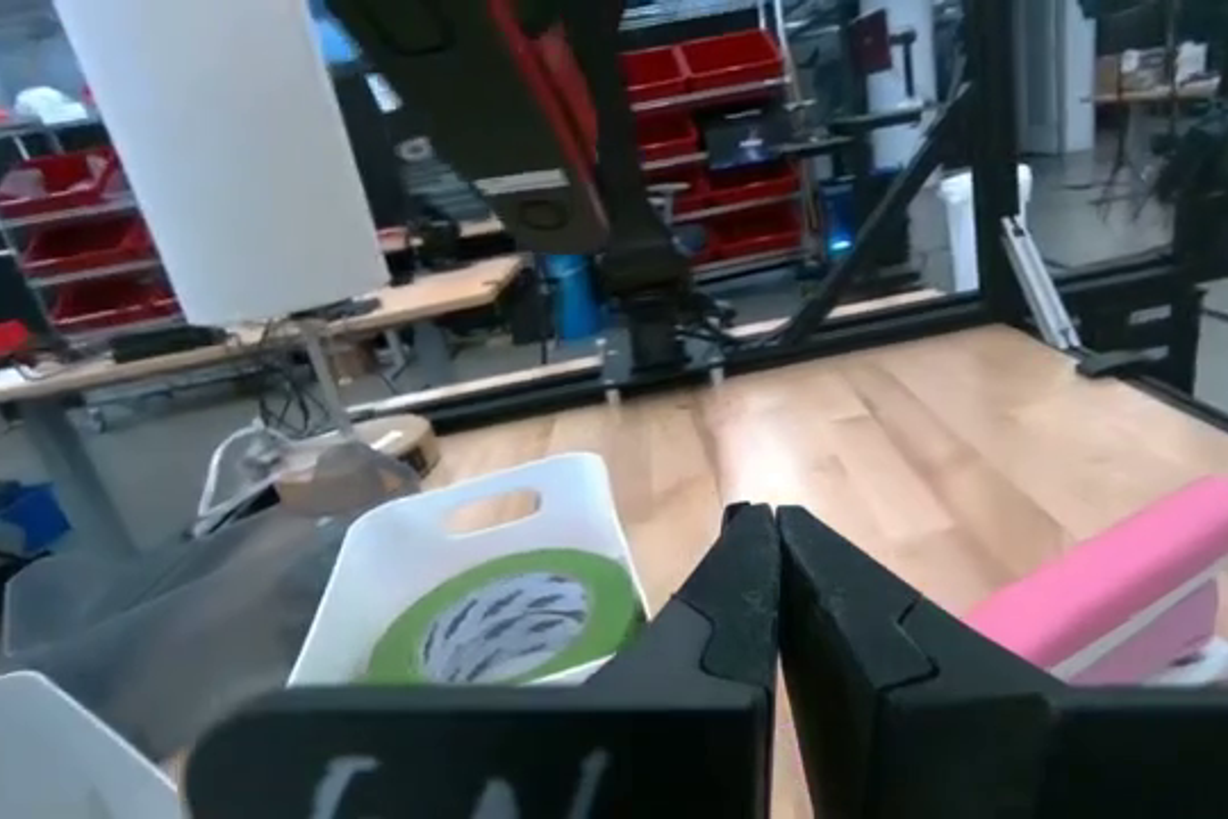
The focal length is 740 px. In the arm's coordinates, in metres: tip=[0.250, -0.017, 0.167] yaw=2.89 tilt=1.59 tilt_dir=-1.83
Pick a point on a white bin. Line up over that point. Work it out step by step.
White bin: at (410, 558)
Where the gripper would land: below the picture
Error right in the picture ≈ -0.199 m
Error up in the picture ≈ 0.260 m
Picture right, in the arm's axes = (cos(yaw), sin(yaw)) = (cos(2.89), sin(2.89)) = (-0.969, 0.249)
Picture up, in the arm's axes = (-sin(yaw), cos(yaw)) = (-0.249, -0.969)
Move = error right × picture right + error up × picture up = -0.199 × (-0.969, 0.249) + 0.260 × (-0.249, -0.969) = (0.128, -0.301) m
Target = tip + move = (0.250, -0.017) + (0.128, -0.301) = (0.378, -0.318) m
Length of the move = √(0.128² + (-0.301)²) = 0.327 m
Lined up before the move (within 0.02 m)? 0.327 ≥ 0.02, so no
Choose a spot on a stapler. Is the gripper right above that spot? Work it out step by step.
Stapler: at (1124, 578)
Where the gripper would land: below the picture
Error right in the picture ≈ 0.121 m
Error up in the picture ≈ 0.131 m
Picture right, in the arm's axes = (cos(yaw), sin(yaw)) = (cos(2.89), sin(2.89)) = (-0.969, 0.249)
Picture up, in the arm's axes = (-sin(yaw), cos(yaw)) = (-0.249, -0.969)
Move = error right × picture right + error up × picture up = 0.121 × (-0.969, 0.249) + 0.131 × (-0.249, -0.969) = (-0.150, -0.097) m
Target = tip + move = (0.250, -0.017) + (-0.150, -0.097) = (0.100, -0.114) m
Length of the move = √((-0.150)² + (-0.097)²) = 0.179 m
Lined up (within 0.02 m)? 0.179 ≥ 0.02, so no
